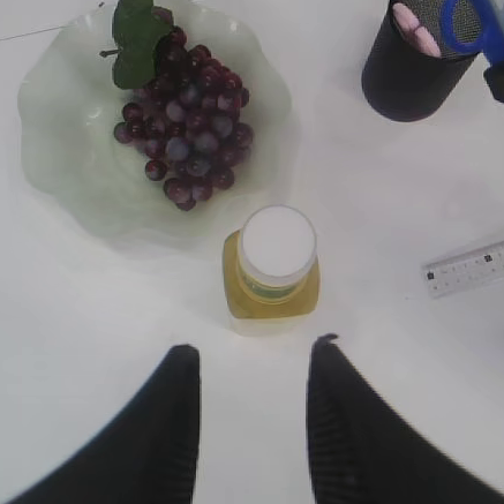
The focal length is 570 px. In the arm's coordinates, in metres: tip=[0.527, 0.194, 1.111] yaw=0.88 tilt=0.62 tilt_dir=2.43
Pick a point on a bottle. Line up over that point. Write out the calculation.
Bottle: pixel (270, 257)
Going straight down, the gripper lands at: (240, 385)
Gap right in the image ~ 0.012 m
Gap up in the image ~ 0.061 m
Image right, in the arm's axes = (cos(yaw), sin(yaw)) = (cos(0.88), sin(0.88)) = (0.637, 0.771)
Image up, in the arm's axes = (-sin(yaw), cos(yaw)) = (-0.771, 0.637)
Move = gap right * image right + gap up * image up = 0.012 * (0.637, 0.771) + 0.061 * (-0.771, 0.637) = (-0.039, 0.048) m
New position = tip + move = (0.527, 0.194) + (-0.039, 0.048) = (0.488, 0.242) m
Length of the move = sqrt((-0.039)**2 + 0.048**2) = 0.062 m
Lined up before the move (within 0.02 m)? 0.062 >= 0.02, so no
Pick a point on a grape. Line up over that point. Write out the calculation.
Grape: pixel (155, 167)
Going straight down, the gripper lands at: (240, 385)
Gap right in the image ~ -0.074 m
Gap up in the image ~ 0.175 m
Image right, in the arm's axes = (cos(yaw), sin(yaw)) = (cos(0.88), sin(0.88)) = (0.637, 0.771)
Image up, in the arm's axes = (-sin(yaw), cos(yaw)) = (-0.771, 0.637)
Move = gap right * image right + gap up * image up = -0.074 * (0.637, 0.771) + 0.175 * (-0.771, 0.637) = (-0.182, 0.054) m
New position = tip + move = (0.527, 0.194) + (-0.182, 0.054) = (0.345, 0.248) m
Length of the move = sqrt((-0.182)**2 + 0.054**2) = 0.190 m
Lined up before the move (within 0.02 m)? 0.190 >= 0.02, so no
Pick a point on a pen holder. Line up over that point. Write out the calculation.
Pen holder: pixel (408, 82)
Going straight down, the gripper lands at: (240, 385)
Gap right in the image ~ 0.133 m
Gap up in the image ~ 0.237 m
Image right, in the arm's axes = (cos(yaw), sin(yaw)) = (cos(0.88), sin(0.88)) = (0.637, 0.771)
Image up, in the arm's axes = (-sin(yaw), cos(yaw)) = (-0.771, 0.637)
Move = gap right * image right + gap up * image up = 0.133 * (0.637, 0.771) + 0.237 * (-0.771, 0.637) = (-0.098, 0.254) m
New position = tip + move = (0.527, 0.194) + (-0.098, 0.254) = (0.429, 0.448) m
Length of the move = sqrt((-0.098)**2 + 0.254**2) = 0.272 m
Lined up before the move (within 0.02 m)? 0.272 >= 0.02, so no
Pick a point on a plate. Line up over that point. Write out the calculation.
Plate: pixel (70, 102)
Going straight down, the gripper lands at: (240, 385)
Gap right in the image ~ -0.150 m
Gap up in the image ~ 0.238 m
Image right, in the arm's axes = (cos(yaw), sin(yaw)) = (cos(0.88), sin(0.88)) = (0.637, 0.771)
Image up, in the arm's axes = (-sin(yaw), cos(yaw)) = (-0.771, 0.637)
Move = gap right * image right + gap up * image up = -0.150 * (0.637, 0.771) + 0.238 * (-0.771, 0.637) = (-0.279, 0.036) m
New position = tip + move = (0.527, 0.194) + (-0.279, 0.036) = (0.248, 0.230) m
Length of the move = sqrt((-0.279)**2 + 0.036**2) = 0.281 m
Lined up before the move (within 0.02 m)? 0.281 >= 0.02, so no
